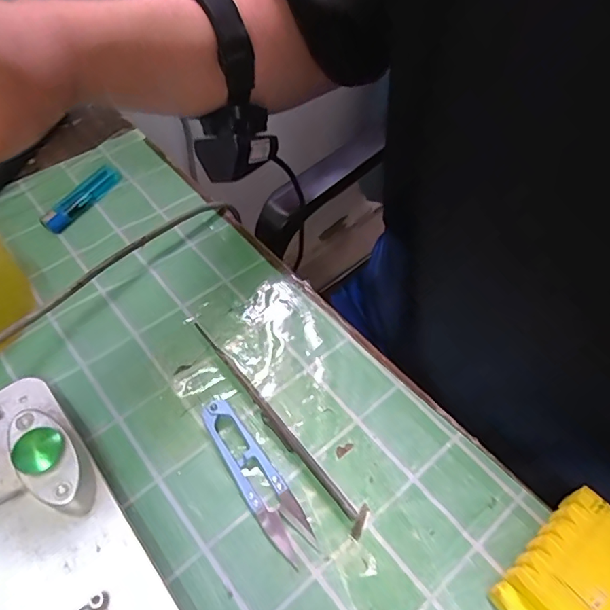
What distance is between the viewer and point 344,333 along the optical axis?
1.132 ft

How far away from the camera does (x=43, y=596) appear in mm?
230

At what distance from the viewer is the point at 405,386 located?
322 mm

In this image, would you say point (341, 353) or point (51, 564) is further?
point (341, 353)

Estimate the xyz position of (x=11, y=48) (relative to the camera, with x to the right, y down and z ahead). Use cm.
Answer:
(-11.4, -9.9, 18.6)

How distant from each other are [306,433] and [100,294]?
7.19 inches

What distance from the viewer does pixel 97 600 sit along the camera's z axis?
225mm

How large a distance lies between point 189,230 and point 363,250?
807mm

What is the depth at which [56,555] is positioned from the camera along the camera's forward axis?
240 mm

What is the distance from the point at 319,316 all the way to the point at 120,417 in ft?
0.49

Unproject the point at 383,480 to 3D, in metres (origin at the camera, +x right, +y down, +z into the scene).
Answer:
(0.047, 0.105, 0.286)

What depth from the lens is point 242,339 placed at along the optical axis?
34.0cm

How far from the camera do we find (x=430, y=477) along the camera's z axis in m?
0.29

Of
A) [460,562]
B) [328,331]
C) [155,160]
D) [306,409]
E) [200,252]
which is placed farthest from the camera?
[155,160]

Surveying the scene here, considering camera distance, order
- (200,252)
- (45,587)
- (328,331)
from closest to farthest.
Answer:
(45,587) < (328,331) < (200,252)

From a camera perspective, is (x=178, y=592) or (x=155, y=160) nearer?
(x=178, y=592)

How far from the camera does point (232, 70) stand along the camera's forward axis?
12.02 inches

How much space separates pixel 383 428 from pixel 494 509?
77 millimetres

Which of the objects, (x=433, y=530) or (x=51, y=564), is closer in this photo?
(x=51, y=564)

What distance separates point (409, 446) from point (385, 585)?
0.08 metres

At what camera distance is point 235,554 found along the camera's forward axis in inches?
10.32

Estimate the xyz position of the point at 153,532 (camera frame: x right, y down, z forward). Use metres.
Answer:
(-0.084, 0.127, 0.267)
